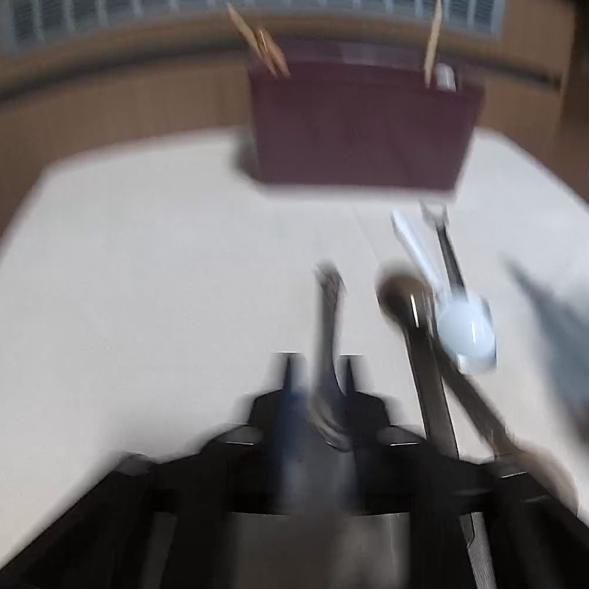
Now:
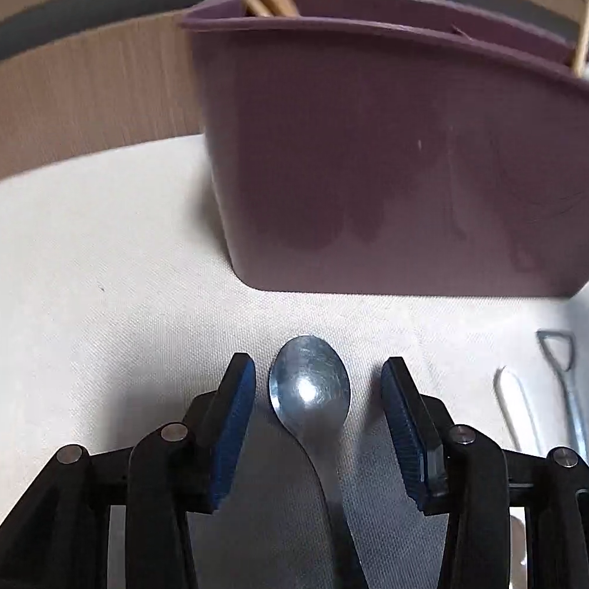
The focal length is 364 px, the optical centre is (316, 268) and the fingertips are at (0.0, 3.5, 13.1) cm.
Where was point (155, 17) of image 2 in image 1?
[210, 55]
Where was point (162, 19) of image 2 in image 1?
[216, 58]
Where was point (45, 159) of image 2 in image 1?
[124, 137]
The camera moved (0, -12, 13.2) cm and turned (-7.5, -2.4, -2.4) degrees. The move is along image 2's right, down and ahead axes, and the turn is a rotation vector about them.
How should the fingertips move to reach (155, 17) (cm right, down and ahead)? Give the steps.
In image 1: (210, 55)
Lens distortion: too large to triangulate
Depth ≈ 15.7 cm
Right of the camera ≈ -9.3 cm
Down from the camera ≈ -14.5 cm
From the fingertips = (right, down, depth) - fingertips = (-9.3, -14.5, 15.7) - (0.0, 3.5, 13.1) = (-9.3, -18.0, 2.6) cm
Between the fingers? no
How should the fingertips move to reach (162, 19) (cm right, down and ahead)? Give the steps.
In image 1: (216, 58)
Lens distortion: too large to triangulate
Depth ≈ 16.0 cm
Right of the camera ≈ -8.9 cm
Down from the camera ≈ -14.5 cm
From the fingertips = (right, down, depth) - fingertips = (-8.9, -14.5, 16.0) - (0.0, 3.5, 13.1) = (-8.9, -18.0, 2.9) cm
Between the fingers? no
